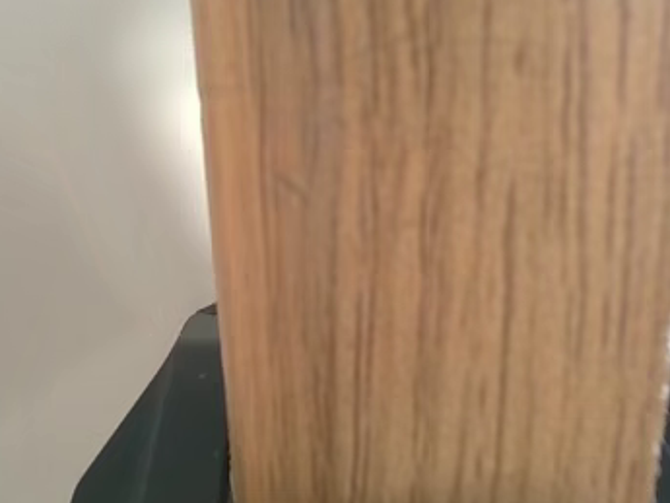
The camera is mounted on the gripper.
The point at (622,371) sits 5.3 centimetres from the camera.
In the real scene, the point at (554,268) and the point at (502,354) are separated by 0.7 centimetres, point to point.
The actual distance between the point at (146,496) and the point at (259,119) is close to 3.1 centimetres.
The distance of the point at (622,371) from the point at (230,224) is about 2.9 centimetres.
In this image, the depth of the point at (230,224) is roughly 5.2 centimetres.
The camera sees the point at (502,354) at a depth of 5.2 centimetres.
